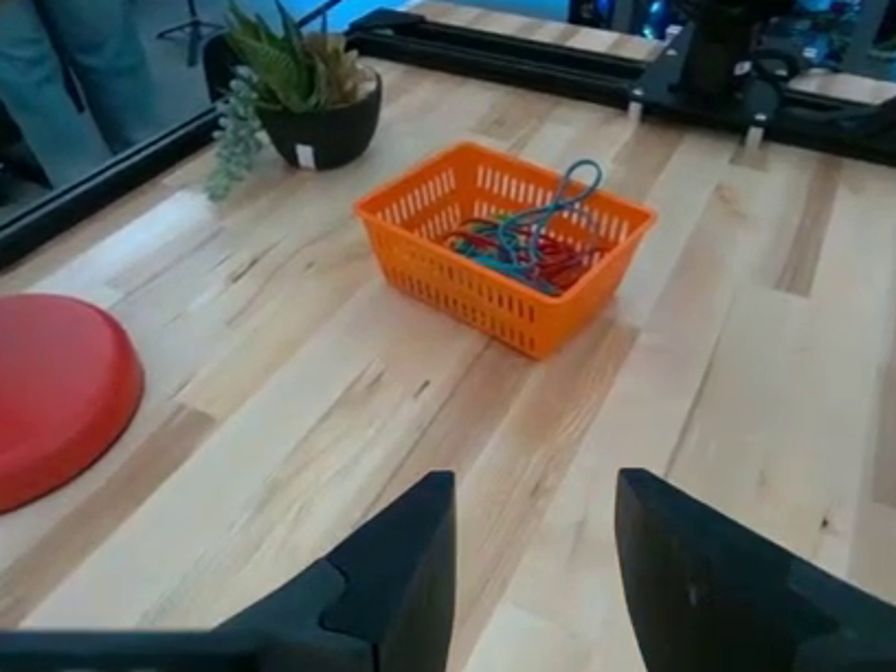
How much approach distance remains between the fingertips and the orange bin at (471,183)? 41.6 centimetres along the approach axis.
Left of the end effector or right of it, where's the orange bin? left
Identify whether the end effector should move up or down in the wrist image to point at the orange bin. Camera frame says up.
